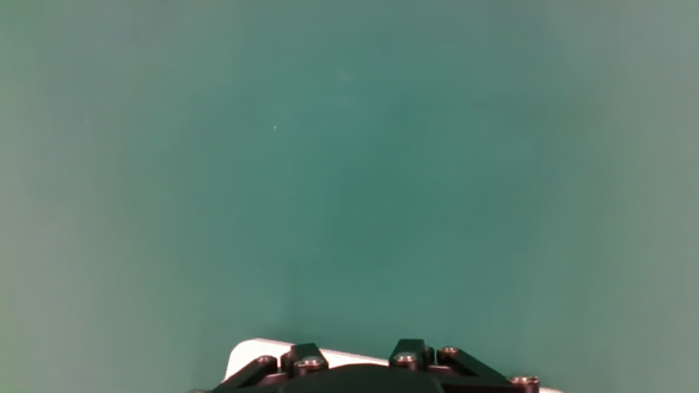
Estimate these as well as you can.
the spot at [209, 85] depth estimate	39.8 cm
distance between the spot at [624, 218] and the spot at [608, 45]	12.4 cm
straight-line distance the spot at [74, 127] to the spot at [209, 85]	10.1 cm
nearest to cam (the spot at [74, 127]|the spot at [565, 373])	the spot at [565, 373]
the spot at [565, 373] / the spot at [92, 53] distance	39.9 cm
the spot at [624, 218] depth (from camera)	35.2 cm
